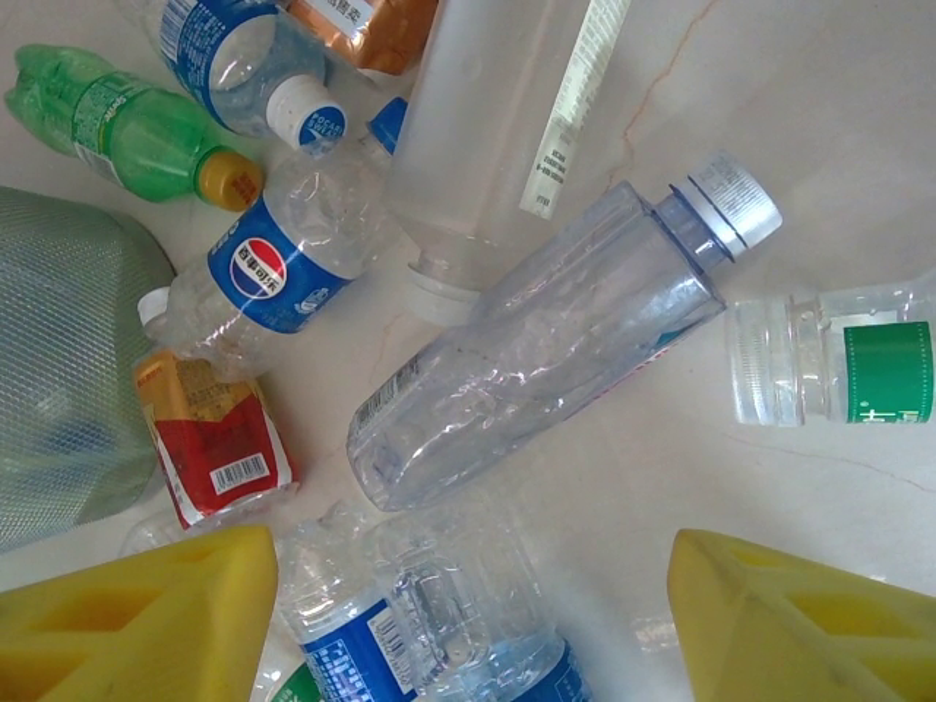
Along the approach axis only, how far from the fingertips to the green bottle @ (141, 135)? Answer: The approach-axis offset between the TCP and the green bottle @ (141, 135) is 24.4 cm.
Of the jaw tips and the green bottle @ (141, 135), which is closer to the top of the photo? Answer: The green bottle @ (141, 135) is closer to the top edge than the jaw tips.
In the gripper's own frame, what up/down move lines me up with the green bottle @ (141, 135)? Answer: The gripper's vertical error to the green bottle @ (141, 135), expressed in its own frame, is 3.9 cm up.
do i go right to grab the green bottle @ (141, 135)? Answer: No.
